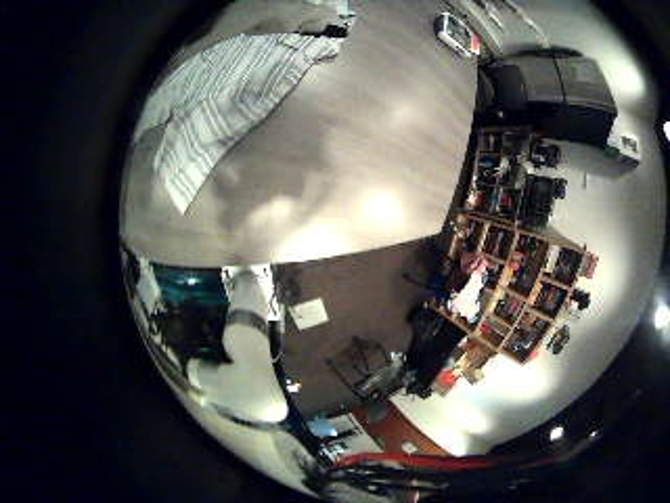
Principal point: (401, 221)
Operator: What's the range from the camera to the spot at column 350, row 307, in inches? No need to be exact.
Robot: 53
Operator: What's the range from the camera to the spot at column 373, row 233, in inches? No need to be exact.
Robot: 15
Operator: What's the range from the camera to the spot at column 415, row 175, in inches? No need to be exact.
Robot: 16
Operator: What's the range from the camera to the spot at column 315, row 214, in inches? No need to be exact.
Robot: 11
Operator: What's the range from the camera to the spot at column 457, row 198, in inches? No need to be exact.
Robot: 78
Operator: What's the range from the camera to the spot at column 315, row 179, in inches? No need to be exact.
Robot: 10
